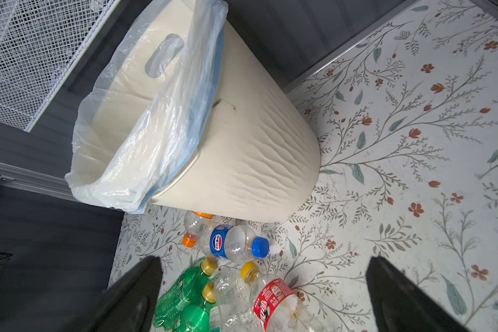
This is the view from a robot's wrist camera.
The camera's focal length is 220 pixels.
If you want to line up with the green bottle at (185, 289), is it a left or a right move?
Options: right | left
left
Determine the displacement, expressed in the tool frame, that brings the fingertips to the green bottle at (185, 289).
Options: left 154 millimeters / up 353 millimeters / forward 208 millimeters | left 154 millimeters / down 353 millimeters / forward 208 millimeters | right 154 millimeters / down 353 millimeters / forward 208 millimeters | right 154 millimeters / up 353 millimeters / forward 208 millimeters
left 154 millimeters / down 353 millimeters / forward 208 millimeters
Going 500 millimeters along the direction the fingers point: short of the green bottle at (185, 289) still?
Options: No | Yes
No
